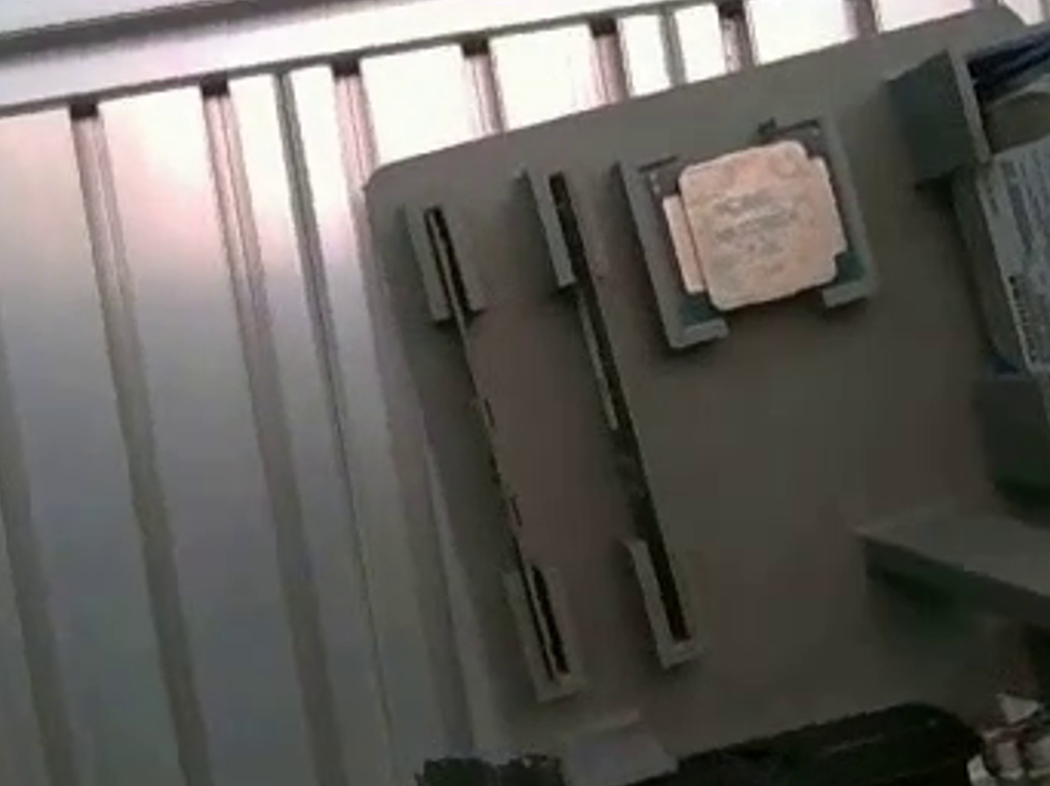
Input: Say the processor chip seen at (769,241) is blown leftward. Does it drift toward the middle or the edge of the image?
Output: the middle
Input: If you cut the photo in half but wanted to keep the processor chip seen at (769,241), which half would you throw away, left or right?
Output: left
